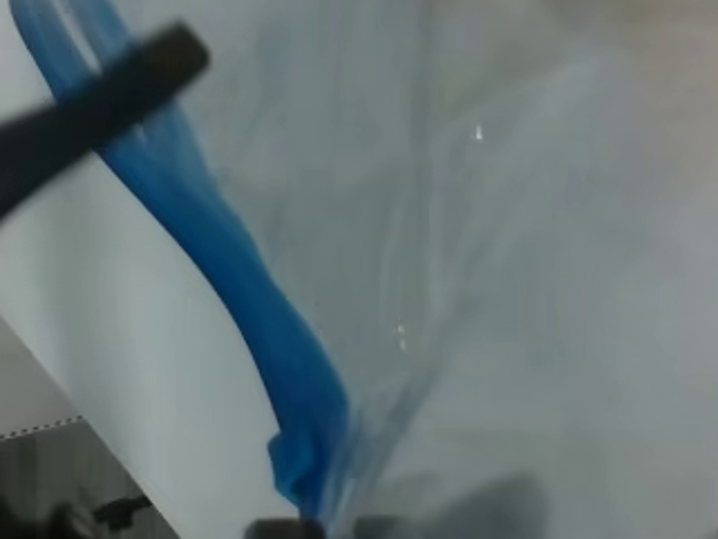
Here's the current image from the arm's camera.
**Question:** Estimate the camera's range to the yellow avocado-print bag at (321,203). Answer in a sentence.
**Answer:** I can't see the yellow avocado-print bag here.

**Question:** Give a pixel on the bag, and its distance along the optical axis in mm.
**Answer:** (580,175), 324mm

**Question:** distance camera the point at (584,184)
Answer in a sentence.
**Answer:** The depth is 323mm.

